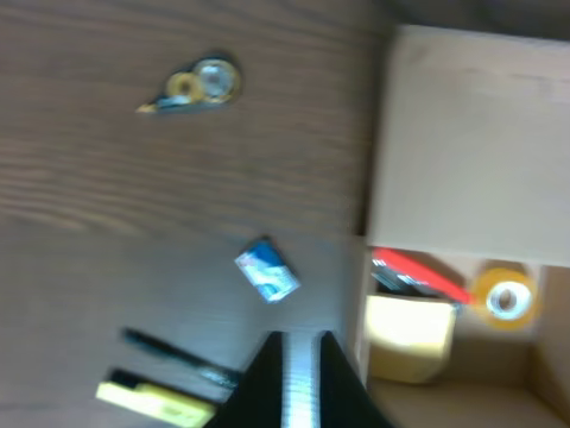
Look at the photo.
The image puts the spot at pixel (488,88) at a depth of 0.260 meters.
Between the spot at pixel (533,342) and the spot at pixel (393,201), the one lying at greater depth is the spot at pixel (533,342).
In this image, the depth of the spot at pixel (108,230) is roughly 0.381 meters.
